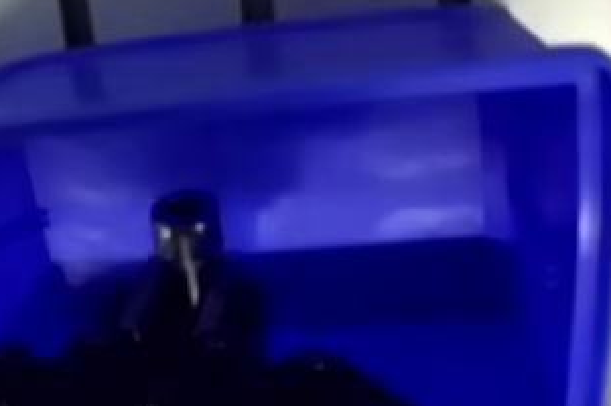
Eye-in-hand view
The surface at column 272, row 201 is 0.000 m above the work surface.
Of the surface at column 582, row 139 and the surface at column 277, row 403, the surface at column 277, row 403 is higher.
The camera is 0.193 m above the work surface.
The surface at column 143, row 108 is 0.069 m above the work surface.
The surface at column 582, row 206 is 0.071 m above the work surface.
